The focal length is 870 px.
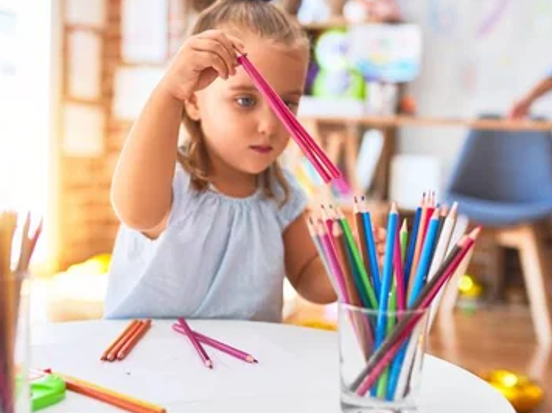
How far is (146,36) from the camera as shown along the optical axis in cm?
407

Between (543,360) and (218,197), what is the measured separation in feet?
6.15

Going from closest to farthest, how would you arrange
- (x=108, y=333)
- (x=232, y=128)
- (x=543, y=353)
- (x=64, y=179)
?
(x=108, y=333)
(x=232, y=128)
(x=543, y=353)
(x=64, y=179)

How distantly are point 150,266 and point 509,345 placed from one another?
2069mm

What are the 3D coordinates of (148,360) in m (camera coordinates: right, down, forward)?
(-0.11, 0.14, 0.78)

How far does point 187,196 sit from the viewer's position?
3.68 ft

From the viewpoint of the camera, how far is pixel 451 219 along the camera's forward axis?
0.66 m

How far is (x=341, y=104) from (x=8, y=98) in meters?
1.49

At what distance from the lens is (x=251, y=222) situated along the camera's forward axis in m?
1.16

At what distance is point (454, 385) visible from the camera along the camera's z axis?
732 millimetres

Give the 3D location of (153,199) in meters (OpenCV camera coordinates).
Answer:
(-0.13, -0.01, 0.95)

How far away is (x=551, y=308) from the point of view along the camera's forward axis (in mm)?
2927

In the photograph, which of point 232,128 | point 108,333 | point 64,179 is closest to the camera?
point 108,333

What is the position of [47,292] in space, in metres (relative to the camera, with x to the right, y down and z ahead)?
(-0.87, 0.33, 3.36)

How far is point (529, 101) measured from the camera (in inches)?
103

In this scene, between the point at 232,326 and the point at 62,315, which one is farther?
the point at 62,315

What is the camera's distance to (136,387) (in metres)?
0.70

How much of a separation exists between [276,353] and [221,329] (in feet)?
0.34

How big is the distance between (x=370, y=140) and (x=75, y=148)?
1.34 metres

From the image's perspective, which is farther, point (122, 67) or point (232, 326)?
point (122, 67)

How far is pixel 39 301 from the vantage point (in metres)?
3.17

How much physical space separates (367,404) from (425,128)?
3.50 metres
